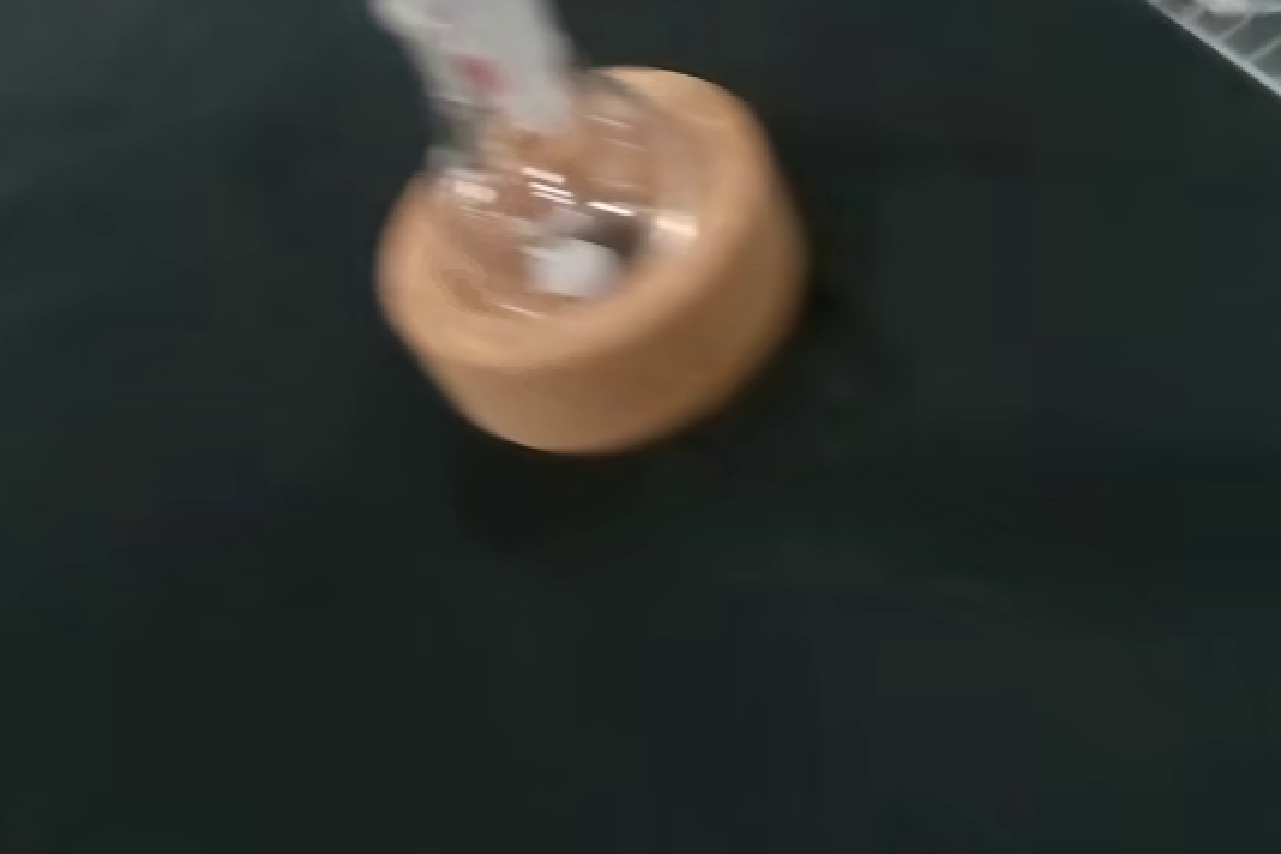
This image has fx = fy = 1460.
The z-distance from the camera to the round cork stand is 11 inches.
